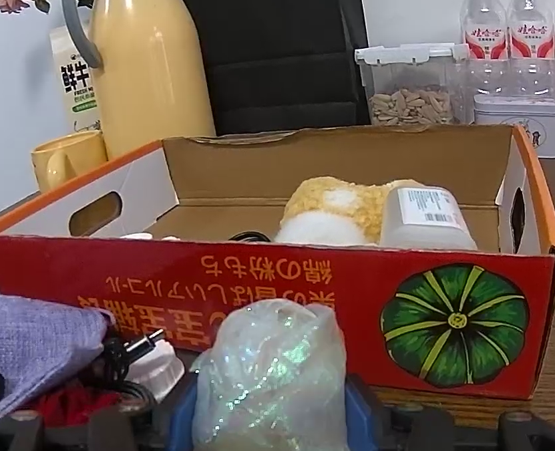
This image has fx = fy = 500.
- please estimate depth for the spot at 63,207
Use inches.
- In camera coordinates, the spot at 63,207 has a depth of 14.1 in.
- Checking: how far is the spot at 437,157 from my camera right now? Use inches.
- The range from the camera to the spot at 437,157 is 15.0 in.
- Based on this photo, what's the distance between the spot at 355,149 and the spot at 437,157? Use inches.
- Measured point to point, the spot at 355,149 and the spot at 437,157 are 2.7 in apart.
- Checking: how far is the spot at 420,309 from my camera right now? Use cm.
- Along the camera's viewing axis, the spot at 420,309 is 18.5 cm out.
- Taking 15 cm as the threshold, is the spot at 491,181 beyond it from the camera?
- Yes.
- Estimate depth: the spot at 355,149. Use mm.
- Looking through the camera, the spot at 355,149 is about 407 mm away.
